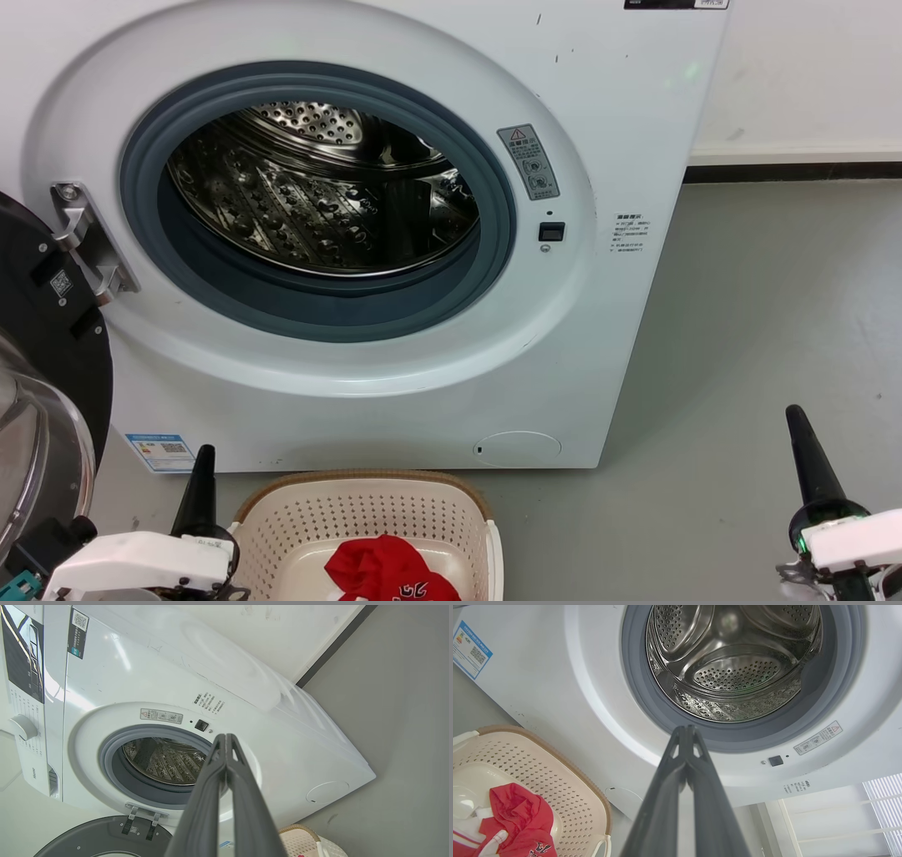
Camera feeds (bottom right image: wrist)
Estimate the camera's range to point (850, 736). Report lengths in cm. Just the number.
31.3
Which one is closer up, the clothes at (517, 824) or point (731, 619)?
clothes at (517, 824)
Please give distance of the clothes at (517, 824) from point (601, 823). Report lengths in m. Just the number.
0.144
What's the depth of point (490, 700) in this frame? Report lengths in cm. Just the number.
45.2
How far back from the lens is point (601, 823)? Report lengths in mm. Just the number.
440
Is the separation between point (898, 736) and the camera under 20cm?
No.
